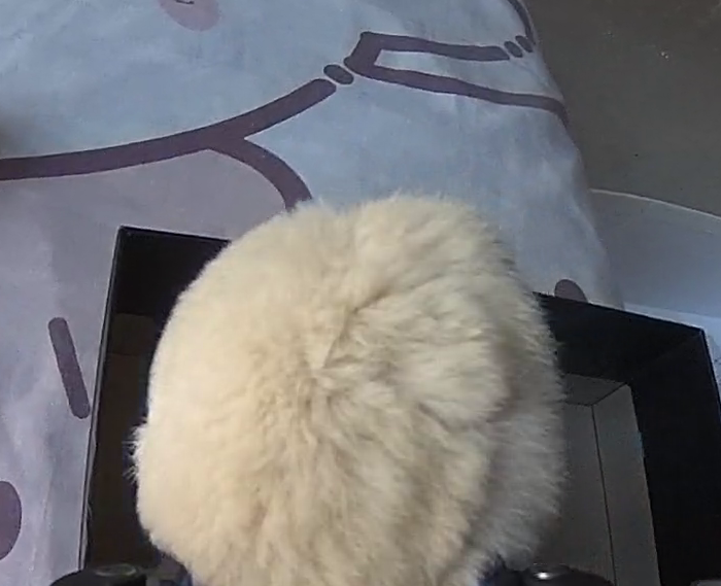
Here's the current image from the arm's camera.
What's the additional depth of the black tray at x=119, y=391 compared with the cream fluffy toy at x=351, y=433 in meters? 0.072 meters
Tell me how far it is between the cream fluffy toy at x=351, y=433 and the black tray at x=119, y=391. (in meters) 0.093 meters
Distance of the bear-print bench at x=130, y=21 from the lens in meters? 0.327 meters
